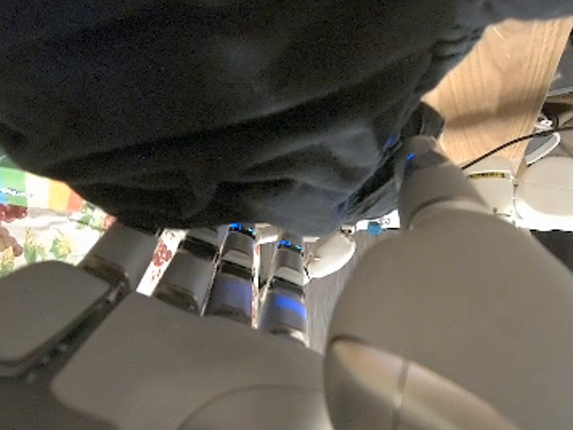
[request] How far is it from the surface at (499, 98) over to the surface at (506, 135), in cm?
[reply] 10.6 centimeters
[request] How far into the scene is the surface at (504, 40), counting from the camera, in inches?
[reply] 12.6 inches
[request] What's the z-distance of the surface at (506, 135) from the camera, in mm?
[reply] 496 millimeters
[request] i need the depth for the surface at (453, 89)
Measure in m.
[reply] 0.385 meters
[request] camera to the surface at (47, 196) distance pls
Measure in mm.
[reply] 249 millimeters
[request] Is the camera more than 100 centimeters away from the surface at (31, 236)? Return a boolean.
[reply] False
